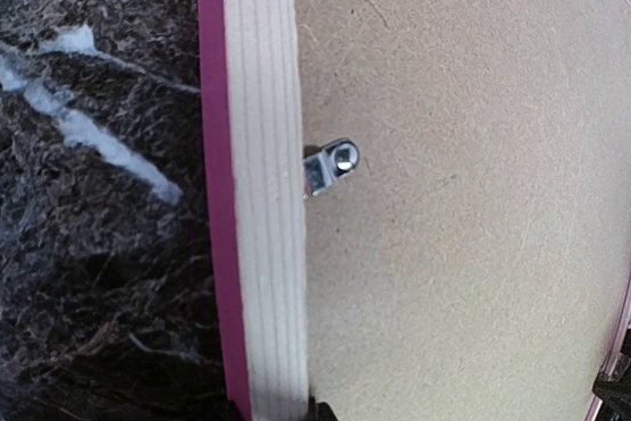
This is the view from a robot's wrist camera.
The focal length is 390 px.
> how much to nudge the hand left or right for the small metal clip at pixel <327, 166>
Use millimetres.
The lateral offset of the small metal clip at pixel <327, 166> from the gripper fingertips is 11 mm to the right.
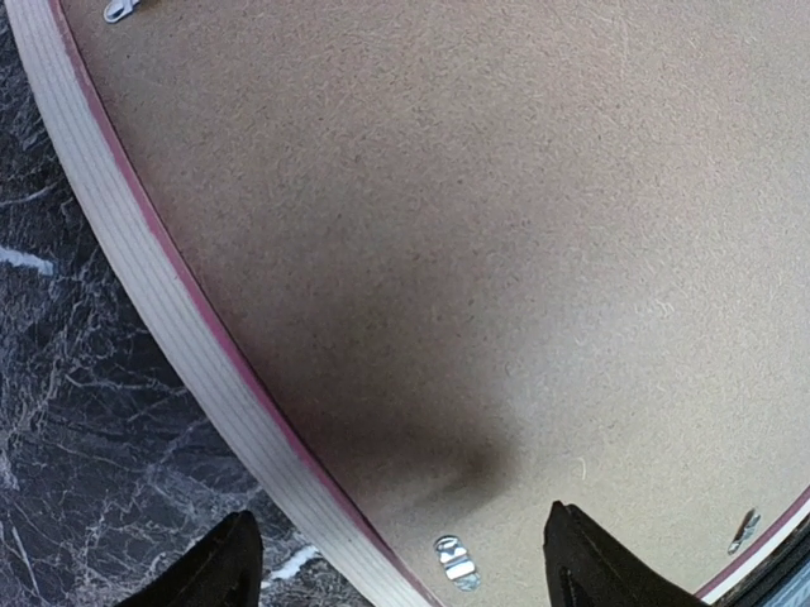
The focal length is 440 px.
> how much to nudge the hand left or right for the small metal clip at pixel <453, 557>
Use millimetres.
The lateral offset of the small metal clip at pixel <453, 557> from the gripper fingertips is 18 mm to the right.
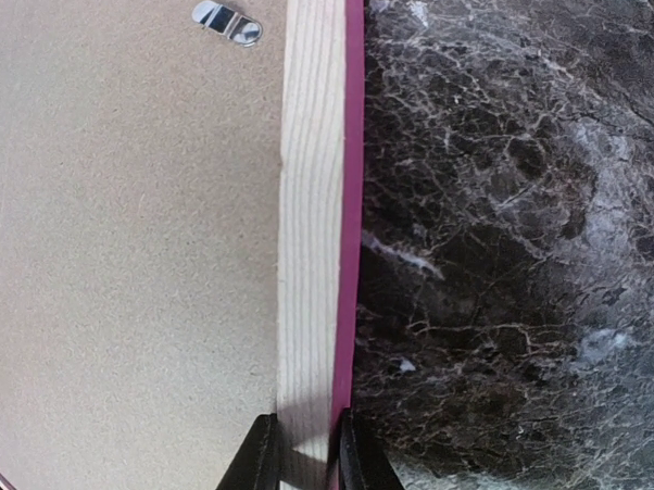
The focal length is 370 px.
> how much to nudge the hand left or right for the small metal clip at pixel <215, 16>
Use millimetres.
The lateral offset of the small metal clip at pixel <215, 16> from the gripper fingertips is 28 mm to the left.
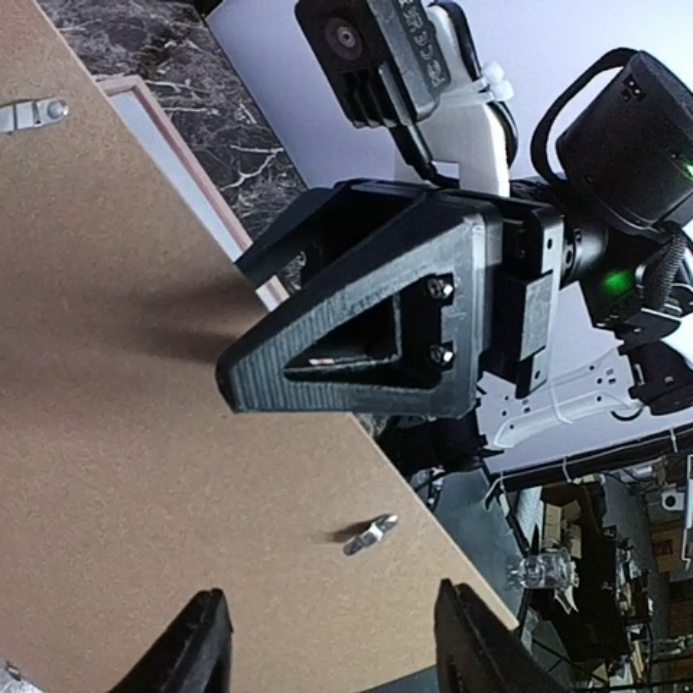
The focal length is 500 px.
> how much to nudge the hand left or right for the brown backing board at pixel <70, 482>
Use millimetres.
The lateral offset of the brown backing board at pixel <70, 482> from the gripper fingertips is 92 mm to the left.
